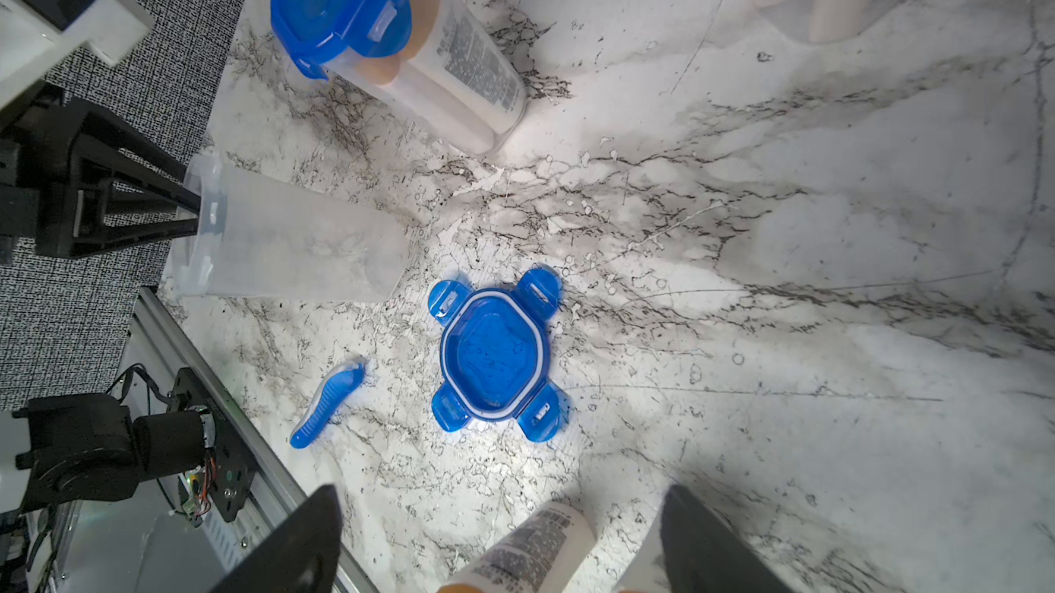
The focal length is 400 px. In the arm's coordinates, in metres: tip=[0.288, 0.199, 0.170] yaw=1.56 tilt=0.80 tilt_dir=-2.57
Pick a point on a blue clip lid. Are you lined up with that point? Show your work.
Blue clip lid: at (341, 5)
Going straight down, the gripper lands at: (641, 425)
Gap right in the image ≈ -0.090 m
Gap up in the image ≈ 0.179 m
Image right, in the arm's axes = (cos(yaw), sin(yaw)) = (cos(1.56), sin(1.56)) = (0.011, 1.000)
Image up, in the arm's axes = (-sin(yaw), cos(yaw)) = (-1.000, 0.011)
Move = gap right * image right + gap up * image up = -0.090 * (0.011, 1.000) + 0.179 * (-1.000, 0.011) = (-0.180, -0.088) m
Target = tip + move = (0.288, 0.199) + (-0.180, -0.088) = (0.108, 0.111) m
Length of the move = sqrt((-0.180)^2 + (-0.088)^2) = 0.200 m
Lined up (within 0.02 m)? 0.200 >= 0.02, so no
